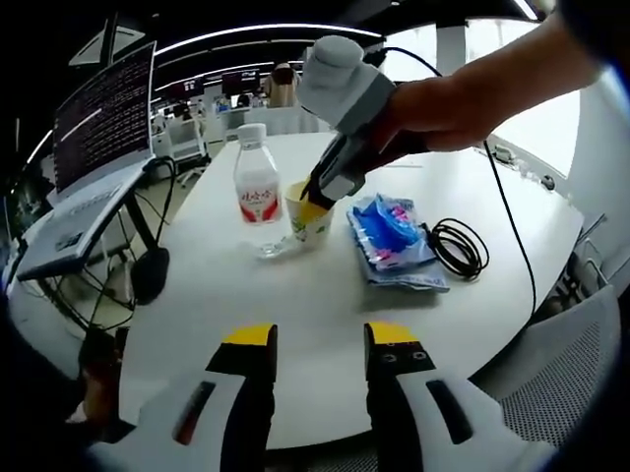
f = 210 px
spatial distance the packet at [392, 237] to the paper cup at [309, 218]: 12.0 centimeters.
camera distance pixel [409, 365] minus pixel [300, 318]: -14.1 centimeters.
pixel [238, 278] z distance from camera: 25.3 centimeters.
